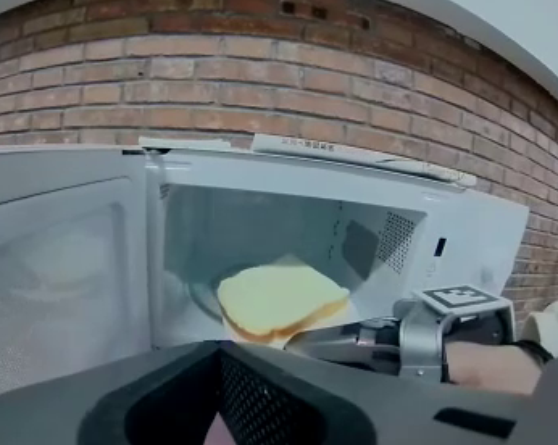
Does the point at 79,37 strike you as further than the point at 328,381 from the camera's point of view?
Yes

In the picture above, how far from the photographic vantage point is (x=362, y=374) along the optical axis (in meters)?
0.081

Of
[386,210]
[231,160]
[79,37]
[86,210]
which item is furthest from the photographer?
[79,37]

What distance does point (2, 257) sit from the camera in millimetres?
63

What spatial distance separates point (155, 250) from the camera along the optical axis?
0.226 m

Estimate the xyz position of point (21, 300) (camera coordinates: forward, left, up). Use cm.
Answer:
(7.5, 12.4, -4.1)

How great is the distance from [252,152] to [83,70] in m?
0.597

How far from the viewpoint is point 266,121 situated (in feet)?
1.805

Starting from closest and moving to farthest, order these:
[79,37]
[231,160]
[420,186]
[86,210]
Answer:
[86,210]
[231,160]
[420,186]
[79,37]

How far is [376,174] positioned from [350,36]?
50.6cm

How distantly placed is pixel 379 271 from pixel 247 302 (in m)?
0.185

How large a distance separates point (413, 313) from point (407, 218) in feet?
0.467

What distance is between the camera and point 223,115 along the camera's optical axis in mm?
529

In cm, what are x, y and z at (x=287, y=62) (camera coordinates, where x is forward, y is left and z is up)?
(52.0, -3.6, 37.3)

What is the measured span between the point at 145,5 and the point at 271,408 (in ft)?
2.463

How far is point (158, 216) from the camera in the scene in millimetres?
219

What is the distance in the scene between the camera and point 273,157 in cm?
21.6

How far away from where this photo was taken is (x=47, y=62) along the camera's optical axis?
1.282 ft

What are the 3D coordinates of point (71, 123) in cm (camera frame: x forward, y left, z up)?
(45.6, 52.0, 26.7)

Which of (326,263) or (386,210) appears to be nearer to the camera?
(386,210)

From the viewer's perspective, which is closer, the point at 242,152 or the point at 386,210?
the point at 242,152

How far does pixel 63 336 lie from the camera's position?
0.107 meters

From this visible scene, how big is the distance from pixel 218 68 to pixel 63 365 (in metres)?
0.601
